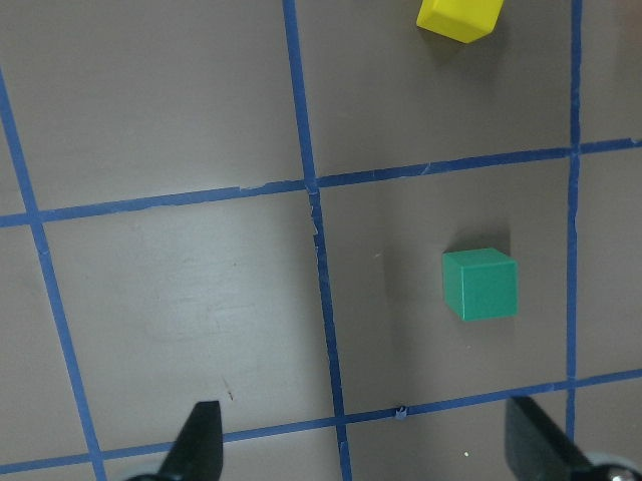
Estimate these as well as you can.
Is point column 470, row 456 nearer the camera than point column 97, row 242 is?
nope
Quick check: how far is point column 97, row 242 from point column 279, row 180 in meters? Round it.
0.17
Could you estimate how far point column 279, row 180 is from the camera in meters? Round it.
0.41
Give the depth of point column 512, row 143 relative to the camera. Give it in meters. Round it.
0.42
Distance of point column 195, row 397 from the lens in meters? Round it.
0.45
